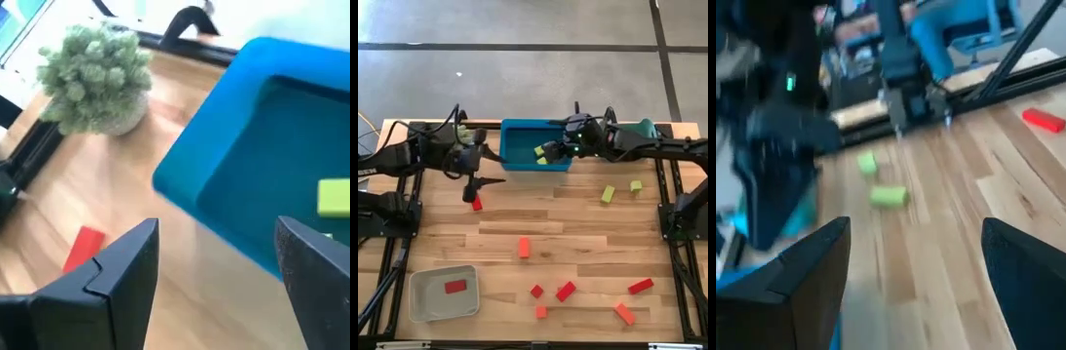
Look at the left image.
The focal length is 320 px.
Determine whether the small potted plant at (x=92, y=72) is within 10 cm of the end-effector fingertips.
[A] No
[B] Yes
A
